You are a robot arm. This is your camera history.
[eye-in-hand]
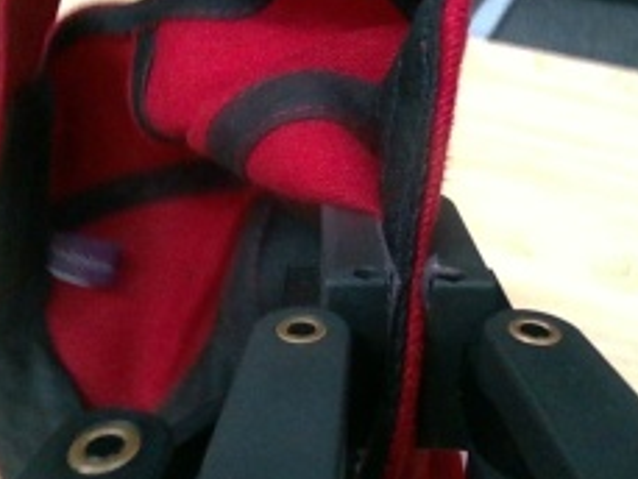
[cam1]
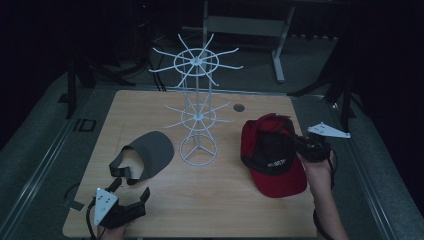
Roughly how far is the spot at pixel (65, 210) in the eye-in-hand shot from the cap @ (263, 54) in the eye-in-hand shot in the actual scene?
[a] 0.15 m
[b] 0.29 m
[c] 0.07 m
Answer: c
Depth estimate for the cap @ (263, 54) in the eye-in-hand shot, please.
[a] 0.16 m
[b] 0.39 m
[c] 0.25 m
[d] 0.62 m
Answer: a
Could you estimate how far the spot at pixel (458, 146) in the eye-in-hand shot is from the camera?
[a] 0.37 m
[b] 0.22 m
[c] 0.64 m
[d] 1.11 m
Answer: a
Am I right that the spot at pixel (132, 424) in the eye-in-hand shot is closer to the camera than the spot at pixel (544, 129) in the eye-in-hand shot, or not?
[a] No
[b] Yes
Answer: b
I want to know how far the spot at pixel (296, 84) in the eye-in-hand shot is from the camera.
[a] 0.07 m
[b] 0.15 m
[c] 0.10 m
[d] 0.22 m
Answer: b
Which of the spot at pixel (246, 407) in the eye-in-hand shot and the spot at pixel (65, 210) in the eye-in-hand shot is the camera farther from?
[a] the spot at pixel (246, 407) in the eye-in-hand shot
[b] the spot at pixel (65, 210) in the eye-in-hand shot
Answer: b
